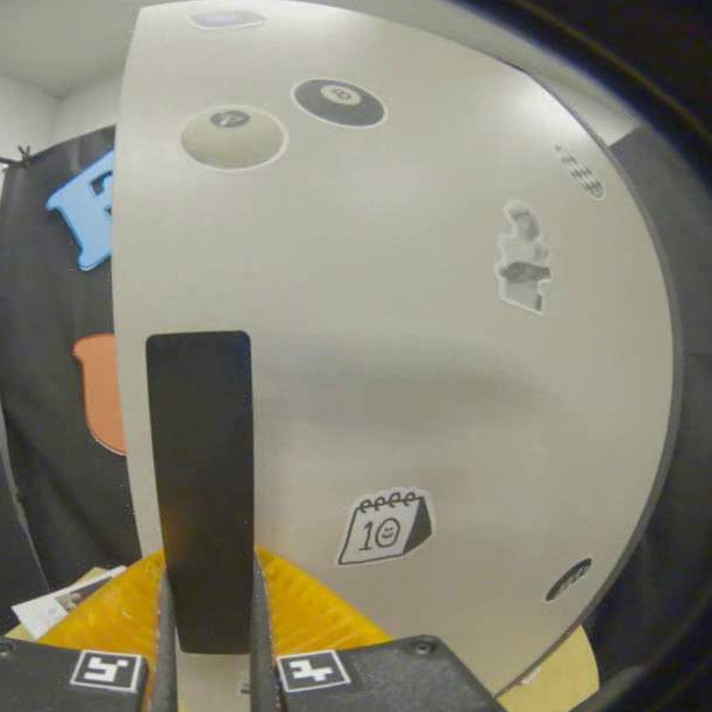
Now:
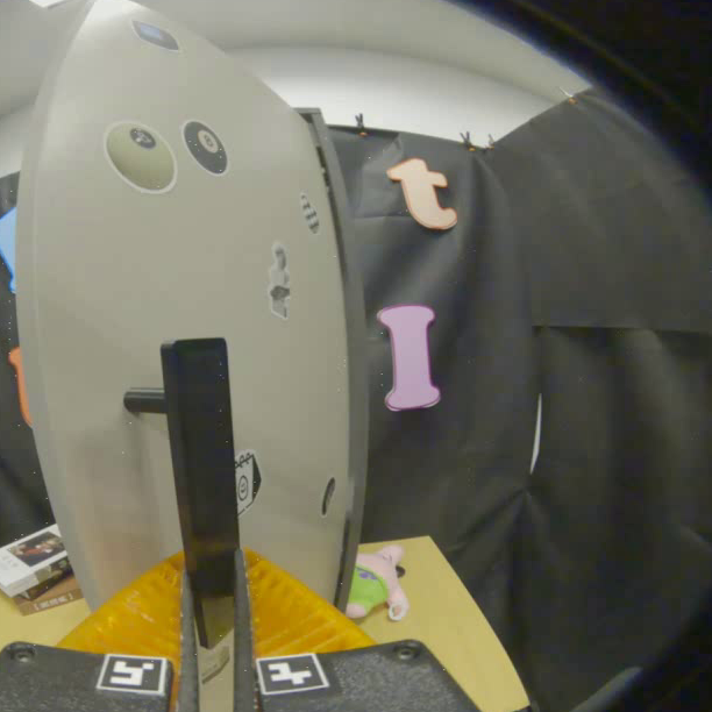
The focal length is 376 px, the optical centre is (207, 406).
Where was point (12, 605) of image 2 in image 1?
hidden
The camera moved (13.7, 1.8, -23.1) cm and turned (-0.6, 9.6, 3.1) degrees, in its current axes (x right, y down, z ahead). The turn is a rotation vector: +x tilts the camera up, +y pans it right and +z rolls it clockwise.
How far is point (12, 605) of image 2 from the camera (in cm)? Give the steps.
In image 1: hidden, so can't triangulate
Depth ≈ 67.2 cm
